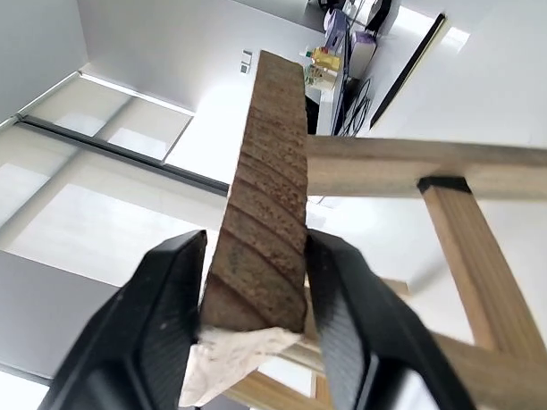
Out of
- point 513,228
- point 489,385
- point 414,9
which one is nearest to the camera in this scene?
point 489,385

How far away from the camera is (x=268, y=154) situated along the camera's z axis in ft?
0.374

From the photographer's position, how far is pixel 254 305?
7.5 cm

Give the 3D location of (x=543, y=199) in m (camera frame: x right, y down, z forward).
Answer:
(0.170, -0.003, 0.178)

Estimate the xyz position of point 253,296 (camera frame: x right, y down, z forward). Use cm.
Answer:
(-0.6, 2.6, 7.6)

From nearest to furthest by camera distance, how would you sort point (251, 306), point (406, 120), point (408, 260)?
point (251, 306) → point (408, 260) → point (406, 120)

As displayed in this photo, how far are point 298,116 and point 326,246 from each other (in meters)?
0.081

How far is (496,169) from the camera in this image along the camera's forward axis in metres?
0.157

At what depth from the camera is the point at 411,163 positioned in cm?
15.0

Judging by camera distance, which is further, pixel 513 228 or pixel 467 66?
pixel 467 66

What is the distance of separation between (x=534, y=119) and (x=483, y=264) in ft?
0.632

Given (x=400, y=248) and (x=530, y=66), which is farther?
(x=400, y=248)

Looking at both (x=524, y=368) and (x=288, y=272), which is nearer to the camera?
(x=288, y=272)

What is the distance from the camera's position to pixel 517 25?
0.291m

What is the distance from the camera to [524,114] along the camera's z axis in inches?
9.97

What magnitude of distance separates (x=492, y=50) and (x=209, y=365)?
41.6 centimetres

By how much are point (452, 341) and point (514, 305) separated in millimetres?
41

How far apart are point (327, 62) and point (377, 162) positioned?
1.120m

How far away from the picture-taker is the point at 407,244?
34.6cm

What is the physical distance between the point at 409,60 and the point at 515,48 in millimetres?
253

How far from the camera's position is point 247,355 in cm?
7.9

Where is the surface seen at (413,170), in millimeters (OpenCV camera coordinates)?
(76, -19, 153)

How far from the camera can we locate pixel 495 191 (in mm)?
169
